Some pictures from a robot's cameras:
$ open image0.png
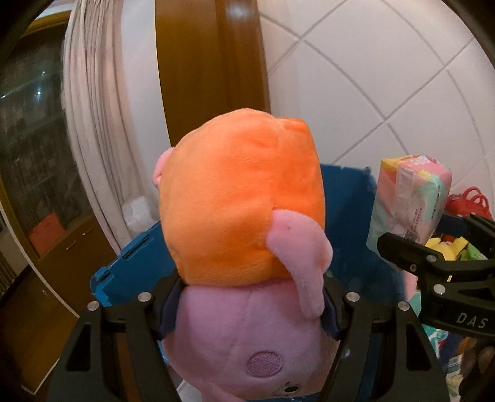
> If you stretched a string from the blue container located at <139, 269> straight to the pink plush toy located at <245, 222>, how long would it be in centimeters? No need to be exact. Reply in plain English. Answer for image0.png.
The direct distance between the blue container located at <139, 269> and the pink plush toy located at <245, 222> works out to 29 centimetres.
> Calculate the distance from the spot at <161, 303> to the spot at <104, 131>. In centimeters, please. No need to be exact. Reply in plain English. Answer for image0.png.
Going straight from the spot at <161, 303> to the spot at <104, 131> covers 125 centimetres.
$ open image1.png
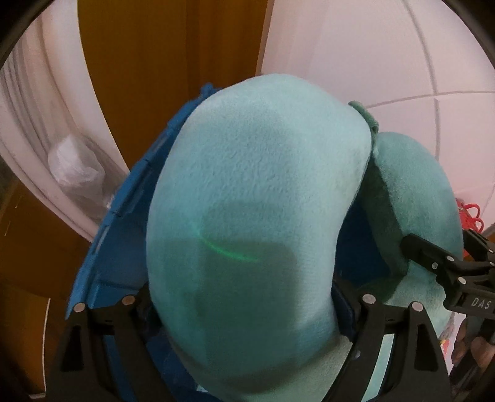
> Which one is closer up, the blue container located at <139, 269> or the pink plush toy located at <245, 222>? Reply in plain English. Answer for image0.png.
Of the blue container located at <139, 269> and the pink plush toy located at <245, 222>, the shallower in depth is the pink plush toy.
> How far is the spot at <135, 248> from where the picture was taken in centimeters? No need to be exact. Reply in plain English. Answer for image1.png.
The spot at <135, 248> lies at roughly 16 centimetres from the camera.
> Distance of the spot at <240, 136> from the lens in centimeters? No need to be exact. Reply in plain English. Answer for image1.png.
From the lens, the spot at <240, 136> is about 7 centimetres away.
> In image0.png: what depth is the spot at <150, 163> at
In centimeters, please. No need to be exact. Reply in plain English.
By my estimate, the spot at <150, 163> is 110 centimetres from the camera.
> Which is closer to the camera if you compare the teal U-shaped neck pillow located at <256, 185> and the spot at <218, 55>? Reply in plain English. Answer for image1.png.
Between the teal U-shaped neck pillow located at <256, 185> and the spot at <218, 55>, the one closer to the camera is the teal U-shaped neck pillow located at <256, 185>.
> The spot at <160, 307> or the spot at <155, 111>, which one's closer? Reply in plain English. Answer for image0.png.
For the spot at <155, 111> versus the spot at <160, 307>, closer to the camera is the spot at <160, 307>.
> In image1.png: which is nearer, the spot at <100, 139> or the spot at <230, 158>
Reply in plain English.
Of the spot at <100, 139> and the spot at <230, 158>, the camera is closer to the spot at <230, 158>.
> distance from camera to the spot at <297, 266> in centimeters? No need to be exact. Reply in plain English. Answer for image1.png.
Seen from the camera, the spot at <297, 266> lies at a depth of 7 centimetres.
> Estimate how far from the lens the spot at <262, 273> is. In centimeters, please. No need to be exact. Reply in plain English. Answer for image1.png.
The spot at <262, 273> sits 6 centimetres from the camera.
